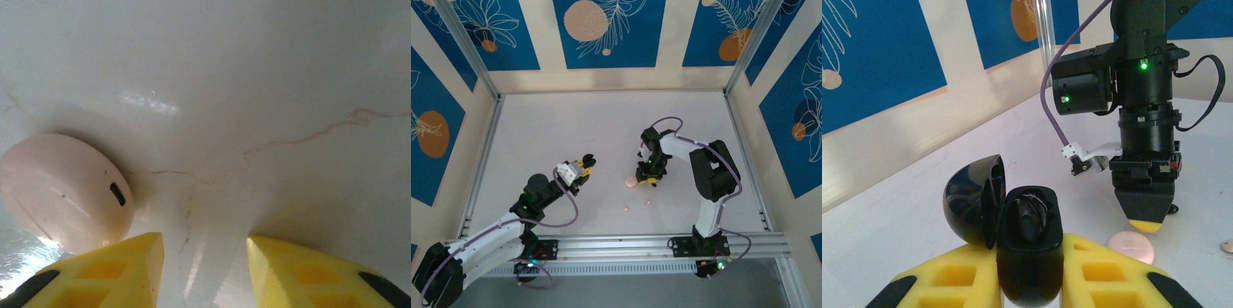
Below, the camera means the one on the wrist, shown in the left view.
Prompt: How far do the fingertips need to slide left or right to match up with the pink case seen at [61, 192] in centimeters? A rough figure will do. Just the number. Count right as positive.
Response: -4

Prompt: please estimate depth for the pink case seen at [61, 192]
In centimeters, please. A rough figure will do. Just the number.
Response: 7

